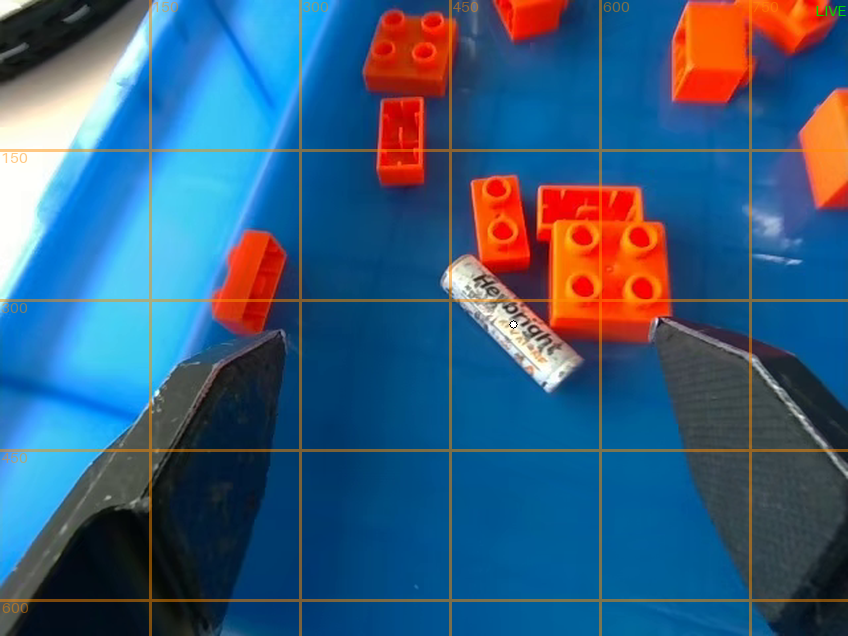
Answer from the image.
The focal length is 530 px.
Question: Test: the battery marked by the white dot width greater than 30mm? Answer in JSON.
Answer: {"result": false}

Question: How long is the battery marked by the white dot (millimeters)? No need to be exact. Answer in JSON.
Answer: {"result_mm": 46}

